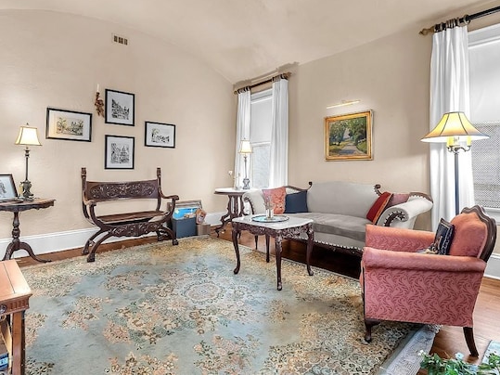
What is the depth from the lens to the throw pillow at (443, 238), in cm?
193.6
